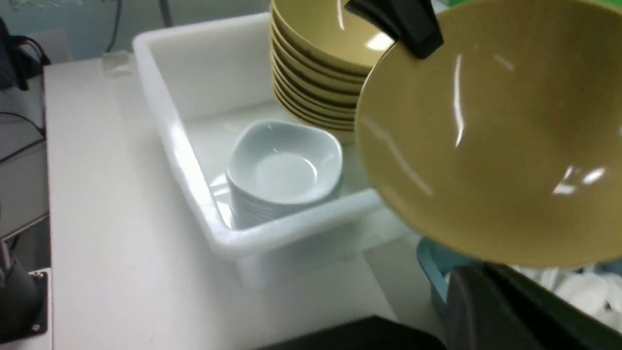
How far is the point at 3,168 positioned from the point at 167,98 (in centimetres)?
51.6

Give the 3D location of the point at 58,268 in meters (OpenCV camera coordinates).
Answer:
(-0.318, 0.104, 0.539)

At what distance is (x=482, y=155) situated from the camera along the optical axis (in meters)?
0.316

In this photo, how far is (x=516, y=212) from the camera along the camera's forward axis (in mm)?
285

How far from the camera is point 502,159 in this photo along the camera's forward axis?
0.312m

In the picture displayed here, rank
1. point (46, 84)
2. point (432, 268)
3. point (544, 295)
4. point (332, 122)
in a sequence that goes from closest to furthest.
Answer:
point (544, 295)
point (432, 268)
point (332, 122)
point (46, 84)

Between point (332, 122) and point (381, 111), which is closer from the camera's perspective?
point (381, 111)

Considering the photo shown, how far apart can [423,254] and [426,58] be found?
0.226 meters

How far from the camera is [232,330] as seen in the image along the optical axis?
0.495 metres

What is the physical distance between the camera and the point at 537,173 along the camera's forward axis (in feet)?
0.985

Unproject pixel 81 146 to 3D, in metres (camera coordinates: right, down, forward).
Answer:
(-0.364, -0.056, 0.675)

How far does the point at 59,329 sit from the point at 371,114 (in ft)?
1.399

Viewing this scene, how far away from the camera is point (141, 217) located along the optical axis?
59.1cm

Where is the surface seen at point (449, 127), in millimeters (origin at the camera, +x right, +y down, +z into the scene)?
(96, -42, 328)

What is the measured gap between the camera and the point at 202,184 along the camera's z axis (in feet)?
1.454

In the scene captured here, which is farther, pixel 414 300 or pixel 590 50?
pixel 414 300

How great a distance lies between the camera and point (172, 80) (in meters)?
0.667

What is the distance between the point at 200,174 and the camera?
45.3 cm

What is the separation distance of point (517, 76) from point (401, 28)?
0.092 m

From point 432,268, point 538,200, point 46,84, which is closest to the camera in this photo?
point 538,200

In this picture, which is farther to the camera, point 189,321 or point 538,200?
point 189,321

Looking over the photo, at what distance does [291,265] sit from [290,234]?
137 mm

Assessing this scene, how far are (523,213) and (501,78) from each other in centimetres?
10.4
